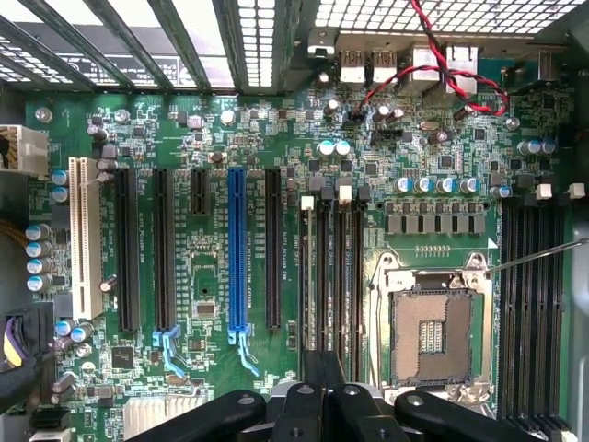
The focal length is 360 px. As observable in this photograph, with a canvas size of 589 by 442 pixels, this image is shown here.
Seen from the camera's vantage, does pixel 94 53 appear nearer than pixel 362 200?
Yes

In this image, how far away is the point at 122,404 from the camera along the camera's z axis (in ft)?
0.687

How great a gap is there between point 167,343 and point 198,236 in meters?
0.061

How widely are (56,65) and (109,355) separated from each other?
0.156 metres

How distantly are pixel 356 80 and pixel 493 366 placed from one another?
0.193m

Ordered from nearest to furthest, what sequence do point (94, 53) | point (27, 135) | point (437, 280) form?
point (94, 53), point (27, 135), point (437, 280)

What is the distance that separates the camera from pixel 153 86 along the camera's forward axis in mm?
196

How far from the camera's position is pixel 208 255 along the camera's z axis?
210 millimetres

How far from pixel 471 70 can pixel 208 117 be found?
5.65 inches

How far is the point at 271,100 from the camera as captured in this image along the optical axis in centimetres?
20.9

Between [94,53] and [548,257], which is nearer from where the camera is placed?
[94,53]

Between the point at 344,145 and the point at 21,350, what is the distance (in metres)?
0.191

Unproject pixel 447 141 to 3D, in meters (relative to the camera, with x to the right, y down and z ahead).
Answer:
(0.093, -0.050, 0.217)

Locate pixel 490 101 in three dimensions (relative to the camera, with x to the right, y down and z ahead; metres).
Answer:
(0.119, -0.075, 0.217)

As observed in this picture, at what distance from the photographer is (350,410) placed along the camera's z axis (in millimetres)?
89

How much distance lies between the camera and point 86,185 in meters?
0.188

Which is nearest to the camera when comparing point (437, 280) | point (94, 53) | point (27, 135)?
point (94, 53)

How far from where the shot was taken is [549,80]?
0.195 metres

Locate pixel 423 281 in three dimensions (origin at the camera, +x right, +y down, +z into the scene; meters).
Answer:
(0.079, 0.034, 0.219)

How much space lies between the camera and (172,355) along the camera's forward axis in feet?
0.648

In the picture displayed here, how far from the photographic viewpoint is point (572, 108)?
223mm

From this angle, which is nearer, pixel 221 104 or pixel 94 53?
pixel 94 53

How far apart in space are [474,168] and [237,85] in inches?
5.83
